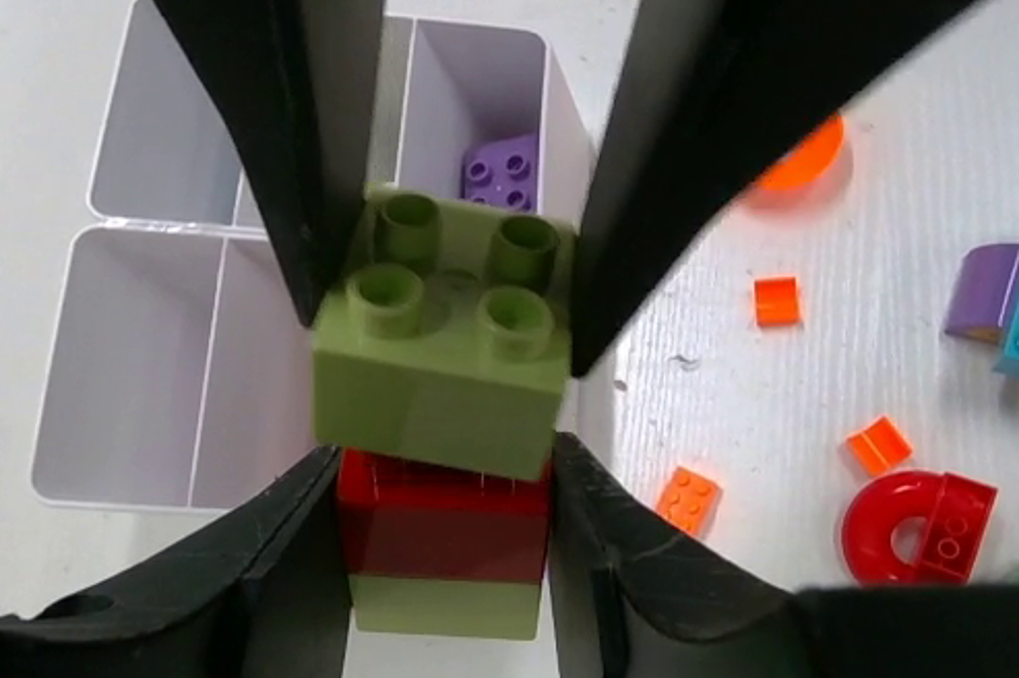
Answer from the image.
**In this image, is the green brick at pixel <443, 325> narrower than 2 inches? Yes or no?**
yes

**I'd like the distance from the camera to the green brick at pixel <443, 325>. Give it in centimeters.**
10.3

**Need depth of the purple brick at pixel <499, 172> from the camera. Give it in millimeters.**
330

